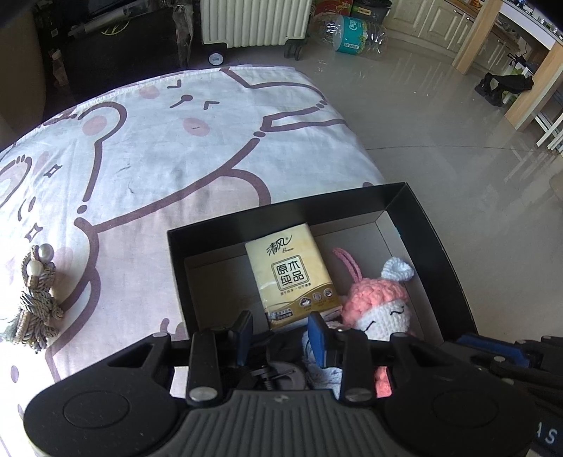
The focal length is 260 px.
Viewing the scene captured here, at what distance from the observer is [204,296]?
208 mm

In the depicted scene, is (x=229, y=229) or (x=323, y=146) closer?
(x=229, y=229)

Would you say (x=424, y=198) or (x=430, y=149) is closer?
(x=424, y=198)

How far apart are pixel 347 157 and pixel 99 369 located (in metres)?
0.316

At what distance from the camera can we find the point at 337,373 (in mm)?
162

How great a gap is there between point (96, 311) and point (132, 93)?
340 millimetres

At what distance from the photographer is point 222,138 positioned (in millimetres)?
287

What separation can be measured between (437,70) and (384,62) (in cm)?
47.5

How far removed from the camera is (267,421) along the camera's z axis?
0.169ft

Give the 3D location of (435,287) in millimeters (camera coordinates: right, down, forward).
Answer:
(134, 26, 198)

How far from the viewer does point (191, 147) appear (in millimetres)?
277

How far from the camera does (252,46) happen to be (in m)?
0.724

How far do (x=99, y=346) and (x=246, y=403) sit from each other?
199mm

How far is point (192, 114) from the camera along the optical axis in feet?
0.993

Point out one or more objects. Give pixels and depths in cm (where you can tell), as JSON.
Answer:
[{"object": "glossy floor", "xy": [439, 123], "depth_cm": 69.3}, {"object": "yellow tissue pack", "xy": [291, 277], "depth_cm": 19.0}, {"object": "cartoon-print cloth", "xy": [175, 148], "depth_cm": 27.4}, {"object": "grey tassel ornament", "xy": [35, 302]}, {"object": "white radiator", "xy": [253, 21]}]

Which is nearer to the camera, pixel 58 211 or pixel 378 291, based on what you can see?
pixel 378 291

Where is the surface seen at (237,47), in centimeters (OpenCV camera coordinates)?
(-15.3, -73.6, 69.9)

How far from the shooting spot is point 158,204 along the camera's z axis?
24.2 centimetres
